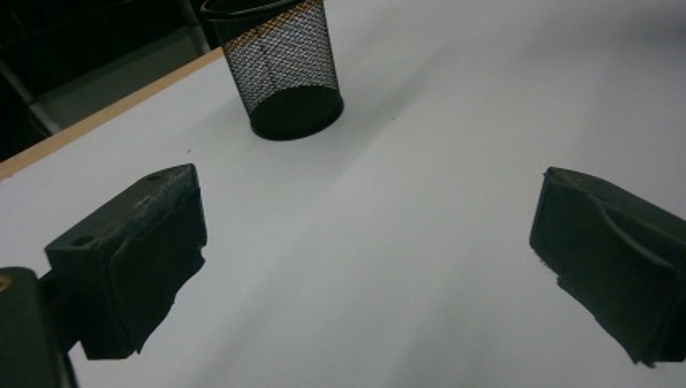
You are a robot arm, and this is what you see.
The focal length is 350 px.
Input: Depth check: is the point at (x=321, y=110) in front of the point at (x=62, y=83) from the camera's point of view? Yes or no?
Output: Yes.
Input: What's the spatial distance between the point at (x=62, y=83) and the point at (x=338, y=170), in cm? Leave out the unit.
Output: 169.2
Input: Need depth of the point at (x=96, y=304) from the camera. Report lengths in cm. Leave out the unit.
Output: 6.0
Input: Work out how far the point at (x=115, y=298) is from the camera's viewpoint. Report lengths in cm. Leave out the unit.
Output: 6.0
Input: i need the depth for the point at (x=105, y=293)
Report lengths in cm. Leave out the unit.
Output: 5.9
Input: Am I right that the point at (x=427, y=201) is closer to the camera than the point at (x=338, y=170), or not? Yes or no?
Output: Yes.
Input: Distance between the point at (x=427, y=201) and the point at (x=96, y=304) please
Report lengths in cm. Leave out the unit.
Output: 17.5
